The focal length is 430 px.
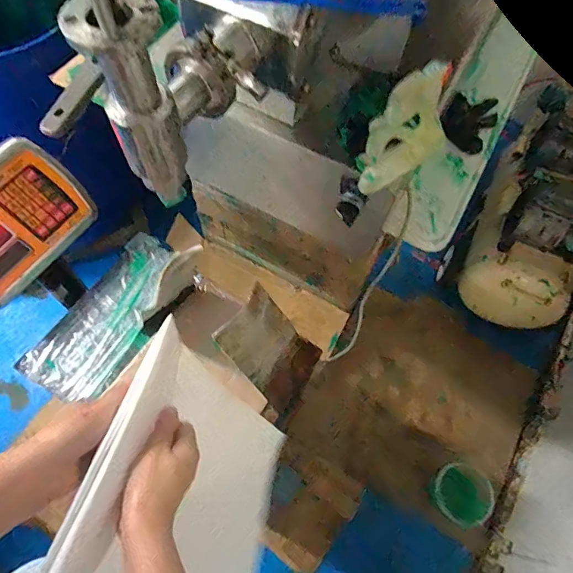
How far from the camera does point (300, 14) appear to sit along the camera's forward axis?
31.5cm

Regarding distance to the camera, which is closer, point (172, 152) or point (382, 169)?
point (172, 152)

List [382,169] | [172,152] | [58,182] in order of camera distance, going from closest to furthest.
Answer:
[172,152] < [382,169] < [58,182]

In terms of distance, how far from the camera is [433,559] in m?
1.099

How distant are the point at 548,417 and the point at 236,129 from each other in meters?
1.147

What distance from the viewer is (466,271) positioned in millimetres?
1157

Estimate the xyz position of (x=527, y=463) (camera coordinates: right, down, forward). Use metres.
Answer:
(0.636, 0.469, 1.125)

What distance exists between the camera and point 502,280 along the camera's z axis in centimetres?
108.0

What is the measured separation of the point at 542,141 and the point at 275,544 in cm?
119.4

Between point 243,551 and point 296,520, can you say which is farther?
point 296,520

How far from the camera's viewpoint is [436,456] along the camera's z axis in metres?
1.201

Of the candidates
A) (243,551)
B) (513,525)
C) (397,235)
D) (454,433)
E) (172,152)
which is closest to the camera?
(172,152)

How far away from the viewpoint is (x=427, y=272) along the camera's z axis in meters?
1.325

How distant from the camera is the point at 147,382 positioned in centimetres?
41.1

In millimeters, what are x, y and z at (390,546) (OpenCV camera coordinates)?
(285, 713, 1168)

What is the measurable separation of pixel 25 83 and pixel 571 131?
1231 mm

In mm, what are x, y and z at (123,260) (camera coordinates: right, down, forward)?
(-302, -47, 789)

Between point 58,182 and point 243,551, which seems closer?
point 243,551

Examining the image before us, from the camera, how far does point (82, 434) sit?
37.4 cm

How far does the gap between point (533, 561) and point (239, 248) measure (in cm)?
98.0

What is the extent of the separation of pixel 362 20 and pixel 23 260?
0.593m

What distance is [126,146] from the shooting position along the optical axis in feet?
0.957

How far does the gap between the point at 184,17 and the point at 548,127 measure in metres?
1.031
